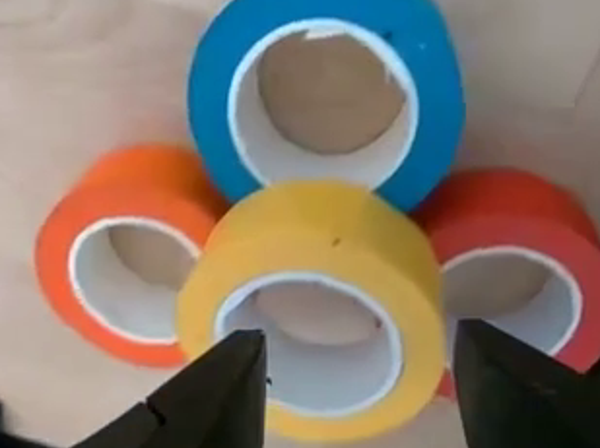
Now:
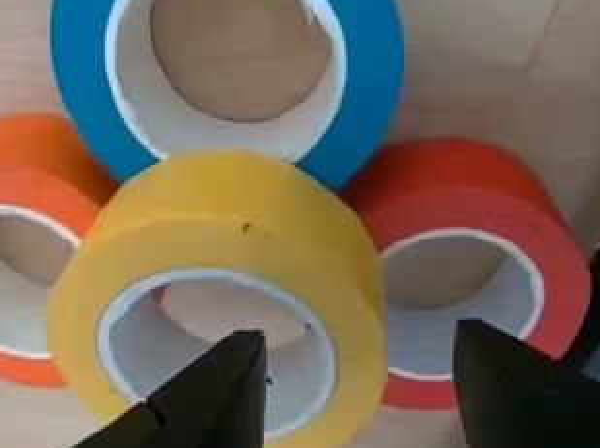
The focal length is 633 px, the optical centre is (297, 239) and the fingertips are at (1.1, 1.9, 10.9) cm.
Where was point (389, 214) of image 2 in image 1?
[451, 232]
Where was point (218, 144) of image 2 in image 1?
[310, 173]
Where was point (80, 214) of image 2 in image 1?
[199, 227]
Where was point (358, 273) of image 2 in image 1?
[423, 282]
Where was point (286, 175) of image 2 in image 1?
[365, 200]
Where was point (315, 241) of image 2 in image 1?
[388, 254]
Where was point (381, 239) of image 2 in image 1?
[443, 254]
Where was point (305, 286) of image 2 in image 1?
[380, 290]
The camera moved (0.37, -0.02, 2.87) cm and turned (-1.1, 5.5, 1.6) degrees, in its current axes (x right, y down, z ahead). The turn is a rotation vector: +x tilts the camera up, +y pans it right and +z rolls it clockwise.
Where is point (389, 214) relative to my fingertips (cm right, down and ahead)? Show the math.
Same point in image 1: (451, 232)
Lens distortion: small
With the camera's turn undone = (451, 232) rotated by (1.1, -5.5, -1.6) degrees = (388, 217)
Shift in y = 217 - 214 = 3 px, too small to triangulate
Estimated depth ~ 12.2 cm
Right of the camera = (x - centre x) * depth / focal length = (389 - 297) * 12.2 / 633 = 1.8 cm
Down from the camera = (y - centre y) * depth / focal length = (214 - 239) * 12.2 / 633 = -0.5 cm
Offset = (right, down, depth) - fingertips = (1.8, -0.5, 12.2) - (1.1, 1.9, 10.9) = (0.7, -2.4, 1.3) cm
Would the fingertips close on that exact spot? no
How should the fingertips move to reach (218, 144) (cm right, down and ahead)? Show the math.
Same point in image 1: (310, 173)
Lens distortion: small
With the camera's turn undone = (310, 173) rotated by (1.1, -5.5, -1.6) degrees = (247, 161)
Shift in x = 247 - 218 = 29 px
Pixels from centre = 247 - 297 = -50 px
Depth = (focal length * move right - pixels from centre * move ahead) / shift = (633 * 0.37 - (-50) * 2.87) / 29 = (234.21 - (-143.5)) / 29 = 377.71 / 29 = 13.0 cm
Right of the camera = (x - centre x) * depth / focal length = (218 - 297) * 13.0 / 633 = -1.6 cm
Down from the camera = (y - centre y) * depth / focal length = (144 - 239) * 13.0 / 633 = -2.0 cm
Offset = (right, down, depth) - fingertips = (-1.6, -2.0, 13.0) - (1.1, 1.9, 10.9) = (-2.7, -3.9, 2.1) cm
Would the fingertips close on that exact spot? no
